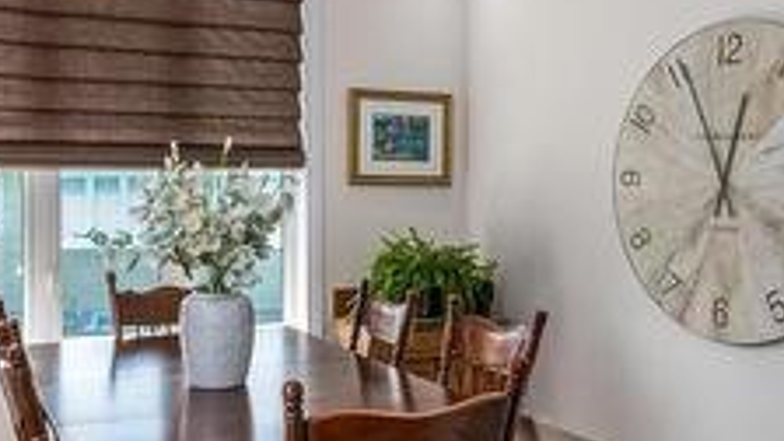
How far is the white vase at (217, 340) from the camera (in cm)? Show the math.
Edge pixels: (215, 292), (215, 391)
Real size ≈ 26.2 cm
Apparent size = 391 - 292 = 99 px
Focal length ≈ 880 px
Distance = focal length · real size / apparent size = 880 · 26.2 / 99 = 232.9 cm
